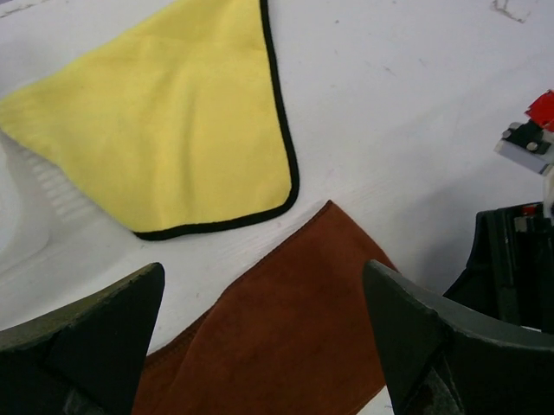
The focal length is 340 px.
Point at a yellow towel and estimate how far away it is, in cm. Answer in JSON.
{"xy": [164, 123], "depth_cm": 34.3}
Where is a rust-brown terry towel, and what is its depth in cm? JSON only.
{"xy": [283, 346], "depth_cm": 29.4}
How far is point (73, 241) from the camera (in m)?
0.32
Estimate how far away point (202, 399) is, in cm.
28.3
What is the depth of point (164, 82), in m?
0.35
